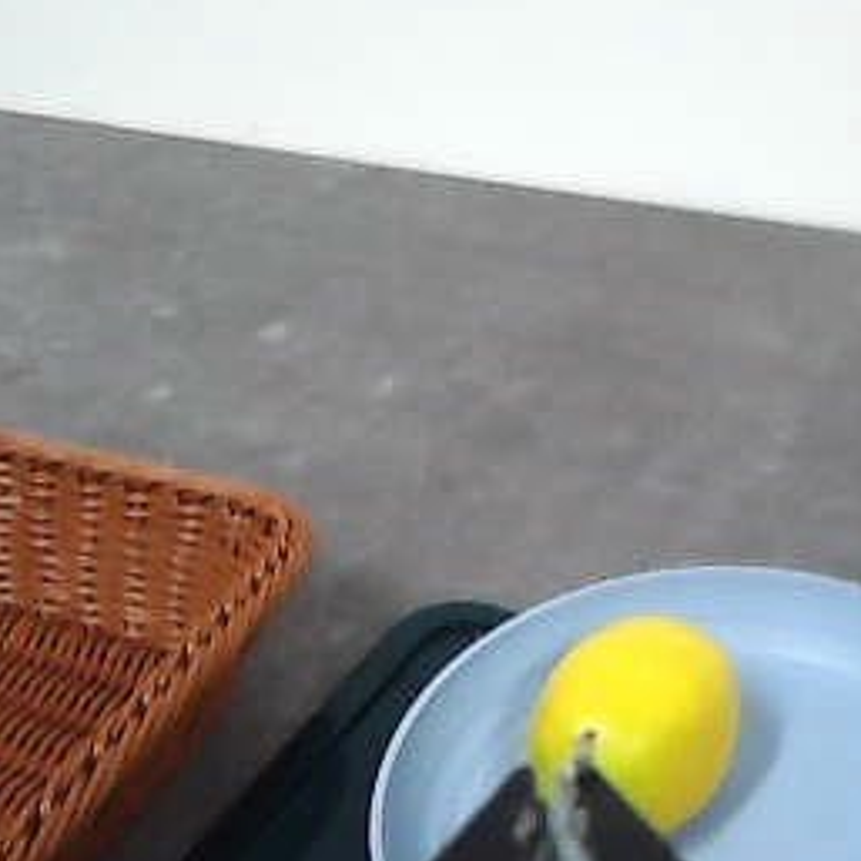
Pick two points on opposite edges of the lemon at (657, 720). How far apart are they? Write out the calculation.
True span ≈ 5.6 cm
Endpoints: (543, 683), (731, 744)
Apparent span = √((731 - 543)² + (744 - 683)²) = 198 px
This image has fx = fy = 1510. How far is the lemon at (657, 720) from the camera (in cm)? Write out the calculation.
Distance from the camera = focal length · true span / apparent span = 1510 · 5.6 / 198 = 42.7 cm
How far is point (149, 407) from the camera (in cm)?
67.4
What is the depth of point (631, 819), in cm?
11.6
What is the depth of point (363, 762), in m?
0.47
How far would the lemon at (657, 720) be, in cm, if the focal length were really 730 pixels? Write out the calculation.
Distance from the camera = focal length · true span / apparent span = 730 · 5.6 / 198 = 20.6 cm
